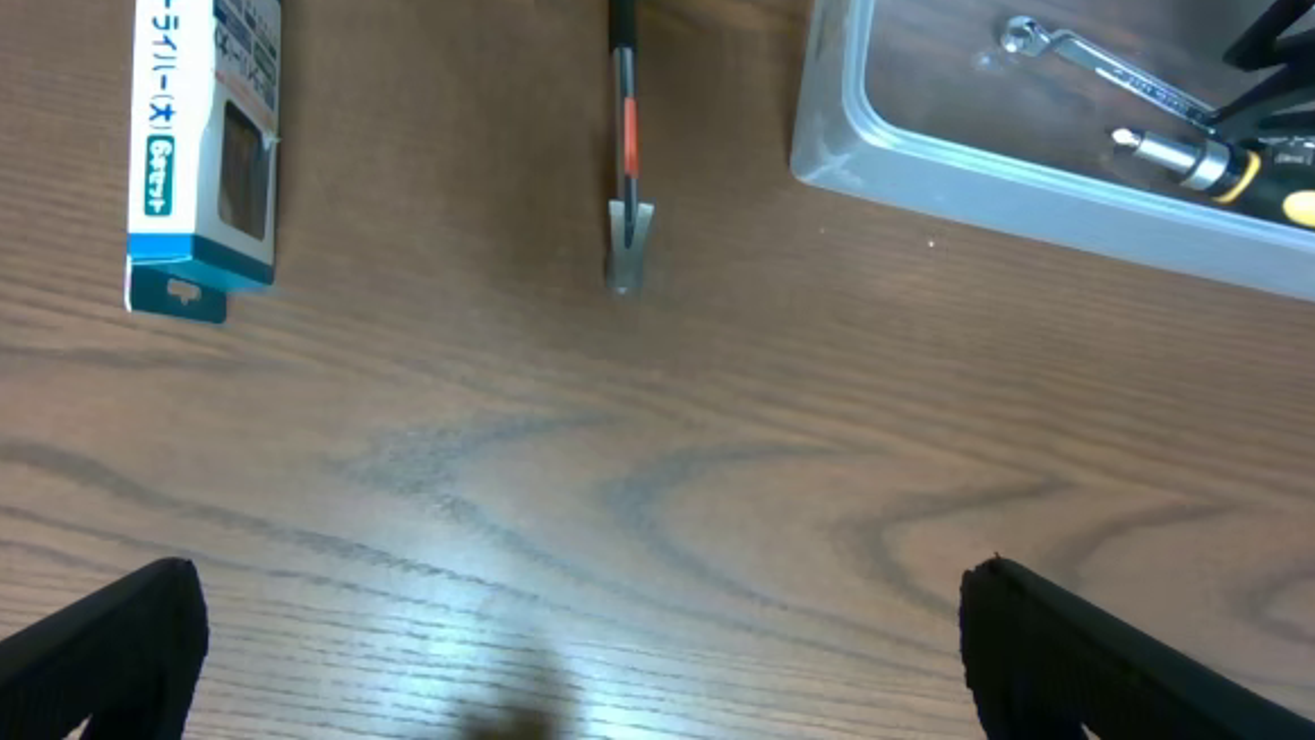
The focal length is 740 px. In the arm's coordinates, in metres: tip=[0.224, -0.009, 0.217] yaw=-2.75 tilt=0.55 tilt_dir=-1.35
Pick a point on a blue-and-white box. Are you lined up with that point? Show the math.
Blue-and-white box: at (207, 16)
Spot straight below the gripper: (555, 454)
Gap right in the picture ≈ -0.124 m
Gap up in the picture ≈ 0.154 m
Picture right, in the arm's axes = (cos(yaw), sin(yaw)) = (cos(-2.75), sin(-2.75)) = (-0.924, -0.382)
Picture up, in the arm's axes = (-sin(yaw), cos(yaw)) = (0.382, -0.924)
Move = gap right × picture right + gap up × picture up = -0.124 × (-0.924, -0.382) + 0.154 × (0.382, -0.924) = (0.173, -0.095) m
New position = tip + move = (0.224, -0.009) + (0.173, -0.095) = (0.397, -0.104) m
Distance to move = √(0.173² + (-0.095)²) = 0.197 m
Lined up (within 0.02 m)? 0.197 ≥ 0.02, so no
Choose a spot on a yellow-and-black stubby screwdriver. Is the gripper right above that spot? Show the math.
Yellow-and-black stubby screwdriver: at (1268, 188)
Spot straight below the gripper: (555, 454)
Gap right in the picture ≈ 0.330 m
Gap up in the picture ≈ 0.125 m
Picture right, in the arm's axes = (cos(yaw), sin(yaw)) = (cos(-2.75), sin(-2.75)) = (-0.924, -0.382)
Picture up, in the arm's axes = (-sin(yaw), cos(yaw)) = (0.382, -0.924)
Move = gap right × picture right + gap up × picture up = 0.330 × (-0.924, -0.382) + 0.125 × (0.382, -0.924) = (-0.257, -0.242) m
New position = tip + move = (0.224, -0.009) + (-0.257, -0.242) = (-0.033, -0.251) m
Distance to move = √((-0.257)² + (-0.242)²) = 0.353 m
Lined up (within 0.02 m)? 0.353 ≥ 0.02, so no
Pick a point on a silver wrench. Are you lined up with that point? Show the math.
Silver wrench: at (1026, 39)
Spot straight below the gripper: (555, 454)
Gap right in the picture ≈ 0.225 m
Gap up in the picture ≈ 0.200 m
Picture right, in the arm's axes = (cos(yaw), sin(yaw)) = (cos(-2.75), sin(-2.75)) = (-0.924, -0.382)
Picture up, in the arm's axes = (-sin(yaw), cos(yaw)) = (0.382, -0.924)
Move = gap right × picture right + gap up × picture up = 0.225 × (-0.924, -0.382) + 0.200 × (0.382, -0.924) = (-0.132, -0.271) m
New position = tip + move = (0.224, -0.009) + (-0.132, -0.271) = (0.092, -0.280) m
Distance to move = √((-0.132)² + (-0.271)²) = 0.301 m
Lined up (within 0.02 m)? 0.301 ≥ 0.02, so no
